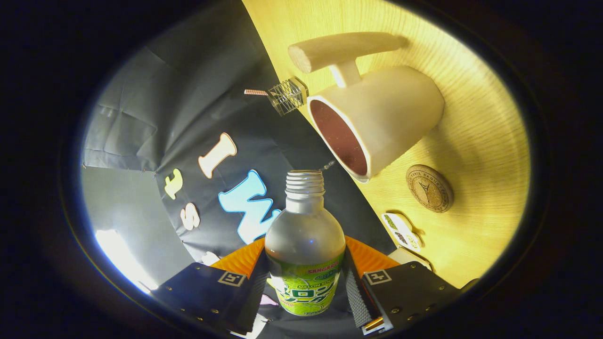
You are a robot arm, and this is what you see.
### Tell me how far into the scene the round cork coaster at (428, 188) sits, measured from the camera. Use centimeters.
17.2 cm.

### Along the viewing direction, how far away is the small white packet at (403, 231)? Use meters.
It's 0.319 m away.

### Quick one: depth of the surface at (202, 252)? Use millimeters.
Somewhere near 701 mm.

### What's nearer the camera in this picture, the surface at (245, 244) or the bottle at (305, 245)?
That would be the bottle at (305, 245).

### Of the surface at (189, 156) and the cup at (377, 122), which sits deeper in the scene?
The surface at (189, 156).

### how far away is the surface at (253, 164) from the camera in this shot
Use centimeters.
The surface at (253, 164) sits about 68.9 cm away.

